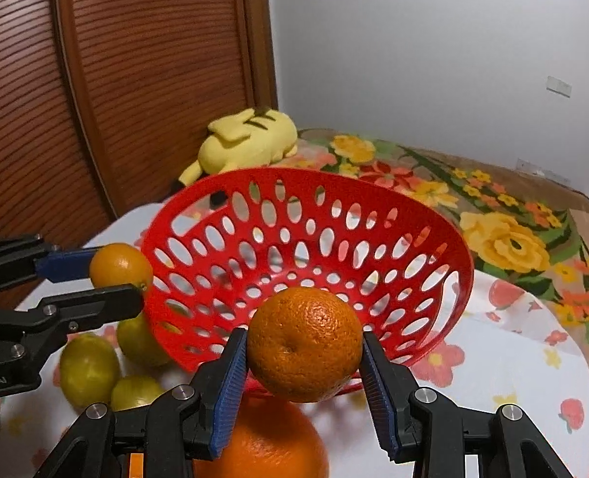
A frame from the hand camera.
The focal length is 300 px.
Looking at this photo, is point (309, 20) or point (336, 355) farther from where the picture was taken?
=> point (309, 20)
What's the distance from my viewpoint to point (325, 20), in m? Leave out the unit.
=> 1.64
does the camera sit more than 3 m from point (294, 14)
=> No
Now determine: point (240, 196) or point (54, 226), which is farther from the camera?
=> point (54, 226)
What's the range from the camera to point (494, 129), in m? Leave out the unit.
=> 1.52
